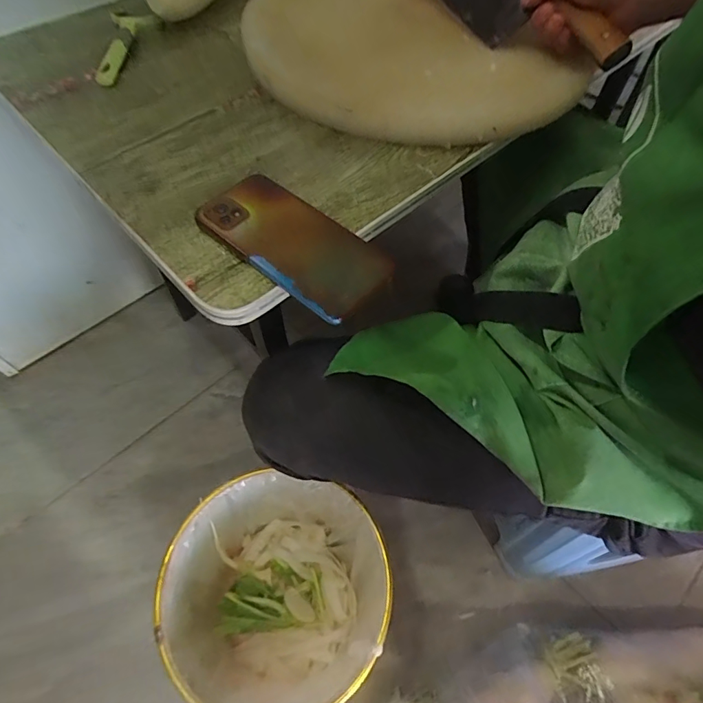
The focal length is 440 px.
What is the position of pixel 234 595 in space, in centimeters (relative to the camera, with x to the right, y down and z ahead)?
(-14.4, 29.9, 54.3)

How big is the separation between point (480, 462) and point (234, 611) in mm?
354

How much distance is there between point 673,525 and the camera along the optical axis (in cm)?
34.9

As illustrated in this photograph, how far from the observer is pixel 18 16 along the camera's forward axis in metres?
0.644

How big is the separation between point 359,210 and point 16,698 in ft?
2.621

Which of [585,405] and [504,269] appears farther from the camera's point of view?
[504,269]

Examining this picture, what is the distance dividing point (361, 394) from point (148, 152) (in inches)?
12.30

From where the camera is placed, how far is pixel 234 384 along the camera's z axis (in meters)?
0.880

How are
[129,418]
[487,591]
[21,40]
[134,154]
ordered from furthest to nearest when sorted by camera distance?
[129,418], [487,591], [21,40], [134,154]

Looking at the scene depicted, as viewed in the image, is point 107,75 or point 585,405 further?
point 107,75

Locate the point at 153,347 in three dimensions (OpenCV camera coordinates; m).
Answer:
(-0.418, -0.008, 0.936)

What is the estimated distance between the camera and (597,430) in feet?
1.152

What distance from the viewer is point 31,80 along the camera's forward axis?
1.633 feet

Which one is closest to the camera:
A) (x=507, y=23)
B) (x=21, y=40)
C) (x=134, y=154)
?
(x=134, y=154)

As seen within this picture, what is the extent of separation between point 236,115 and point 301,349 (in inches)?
10.17

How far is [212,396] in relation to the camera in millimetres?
855

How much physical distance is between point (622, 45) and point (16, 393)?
3.483ft

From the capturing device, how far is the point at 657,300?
0.207m

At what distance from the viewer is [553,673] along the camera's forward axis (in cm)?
58.8

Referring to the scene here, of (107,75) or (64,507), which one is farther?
(64,507)

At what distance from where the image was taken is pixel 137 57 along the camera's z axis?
1.638 ft

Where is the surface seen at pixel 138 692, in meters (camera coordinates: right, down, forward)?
(-0.300, 0.480, 0.623)

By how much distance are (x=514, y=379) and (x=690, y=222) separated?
0.221 m
